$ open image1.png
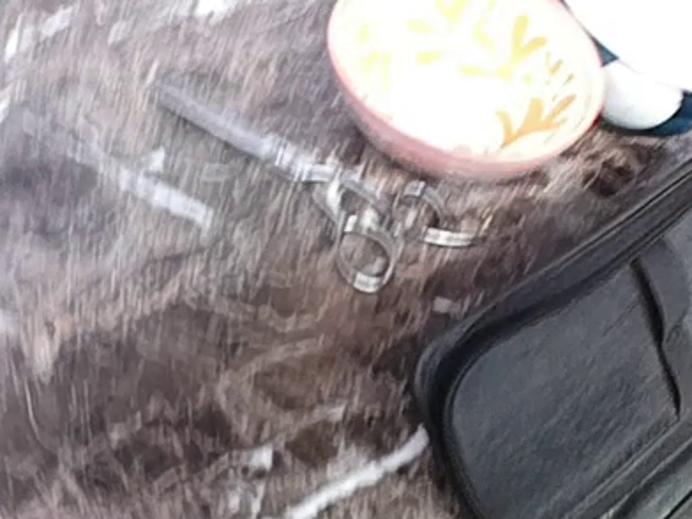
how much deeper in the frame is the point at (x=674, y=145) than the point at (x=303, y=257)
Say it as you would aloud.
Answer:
Two inches
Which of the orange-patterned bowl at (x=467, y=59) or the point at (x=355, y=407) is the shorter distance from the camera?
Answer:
The point at (x=355, y=407)
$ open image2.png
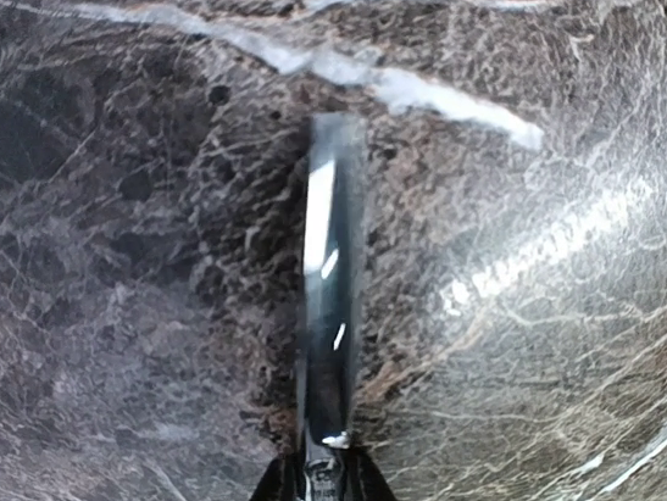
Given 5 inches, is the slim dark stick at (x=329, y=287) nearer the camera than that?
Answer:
Yes
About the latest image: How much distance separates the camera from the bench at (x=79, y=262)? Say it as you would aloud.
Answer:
Three inches
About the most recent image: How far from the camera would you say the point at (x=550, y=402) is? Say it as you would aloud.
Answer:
Four inches
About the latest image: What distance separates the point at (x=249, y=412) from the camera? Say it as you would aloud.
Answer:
Three inches
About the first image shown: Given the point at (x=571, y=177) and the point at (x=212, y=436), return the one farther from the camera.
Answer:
The point at (x=571, y=177)
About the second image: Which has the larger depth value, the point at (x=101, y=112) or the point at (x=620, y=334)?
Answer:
The point at (x=620, y=334)
